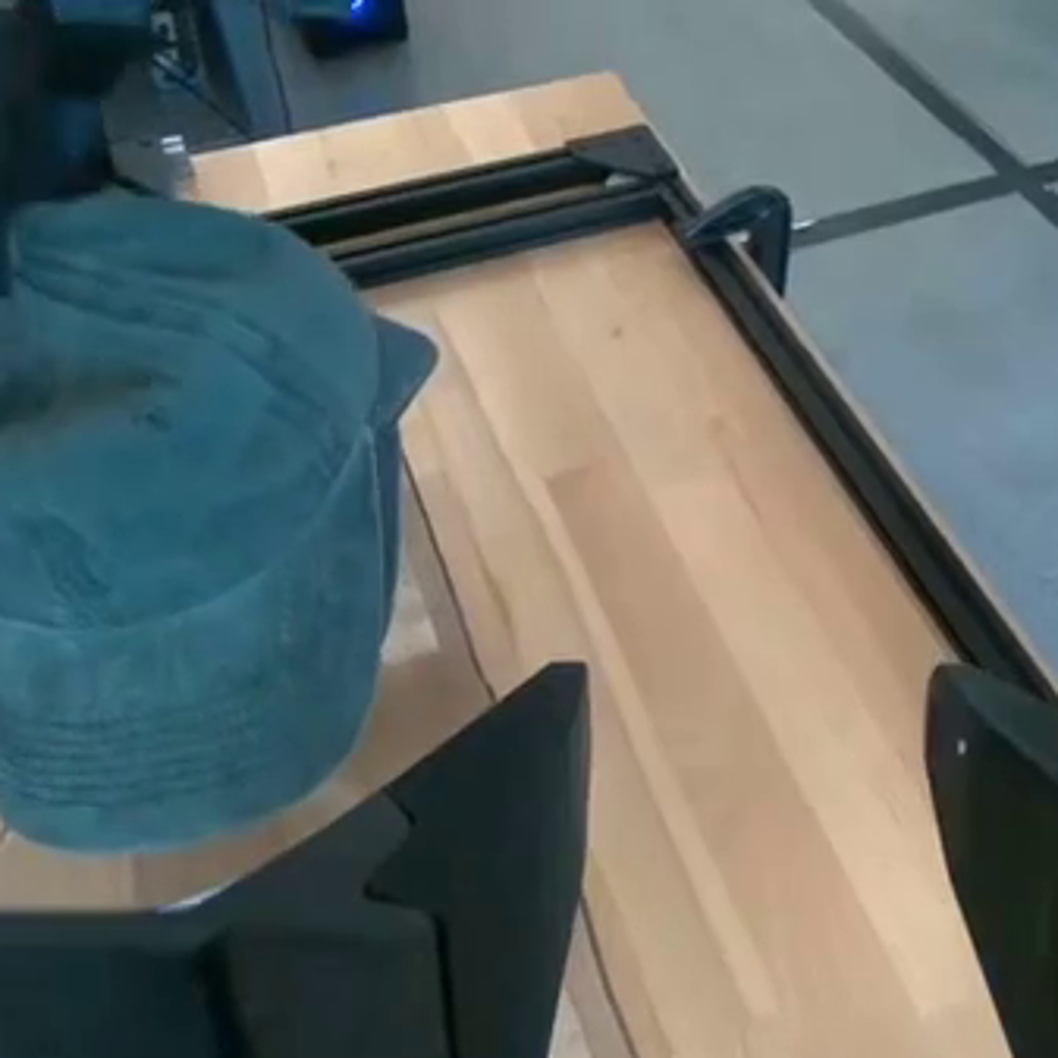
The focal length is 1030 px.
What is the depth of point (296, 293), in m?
0.275
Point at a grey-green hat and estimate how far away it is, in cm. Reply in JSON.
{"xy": [111, 441], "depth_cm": 26.5}
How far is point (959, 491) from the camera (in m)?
1.684
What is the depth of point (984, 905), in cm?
9.2
